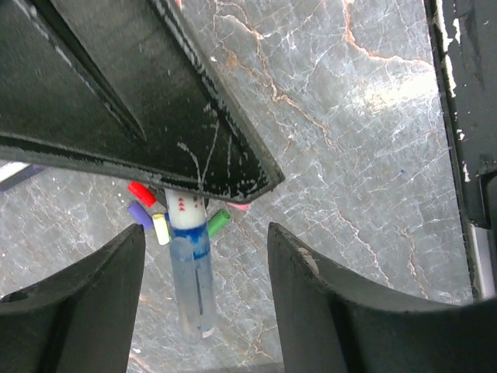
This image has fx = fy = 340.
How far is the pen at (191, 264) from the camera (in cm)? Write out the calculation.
Actual size: about 1.2 cm
Endpoints: (172, 267), (210, 263)
Apparent size = sqrt((210 - 172)^2 + (267 - 263)^2) = 38 px
Distance = focal length * actual size / apparent size = 340 * 1.2 / 38 = 10.7 cm
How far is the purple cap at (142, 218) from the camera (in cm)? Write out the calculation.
Actual size: about 3.2 cm
Endpoints: (130, 204), (151, 228)
Apparent size = sqrt((151 - 130)^2 + (228 - 204)^2) = 32 px
Distance = focal length * actual size / apparent size = 340 * 3.2 / 32 = 34.0 cm
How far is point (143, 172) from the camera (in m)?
0.08
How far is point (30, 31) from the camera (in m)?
0.07
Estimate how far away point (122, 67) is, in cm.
7.5
